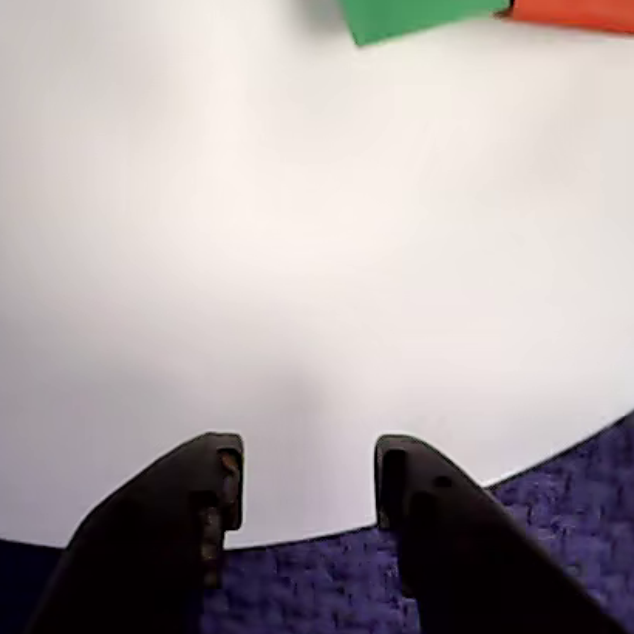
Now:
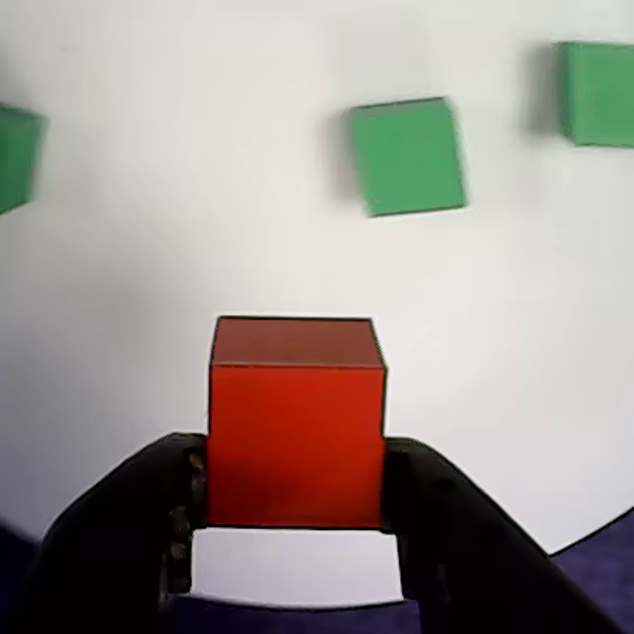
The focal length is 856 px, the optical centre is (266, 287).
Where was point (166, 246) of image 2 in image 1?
out of view
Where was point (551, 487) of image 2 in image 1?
[594, 360]
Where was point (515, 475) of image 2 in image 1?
[541, 338]
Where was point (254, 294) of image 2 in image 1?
[131, 44]
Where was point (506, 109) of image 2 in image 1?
out of view
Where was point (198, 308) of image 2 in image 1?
[51, 71]
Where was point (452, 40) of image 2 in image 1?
out of view
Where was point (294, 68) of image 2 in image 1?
out of view
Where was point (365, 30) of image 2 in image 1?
out of view
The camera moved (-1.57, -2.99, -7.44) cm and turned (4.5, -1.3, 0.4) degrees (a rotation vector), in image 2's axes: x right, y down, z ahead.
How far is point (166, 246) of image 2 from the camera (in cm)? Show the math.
In image 1: out of view, so can't triangulate
Depth by eye ≈ 20.6 cm
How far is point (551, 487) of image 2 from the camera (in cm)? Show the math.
In image 1: (594, 360)
Lens distortion: too large to triangulate
Depth by eye ≈ 20.5 cm
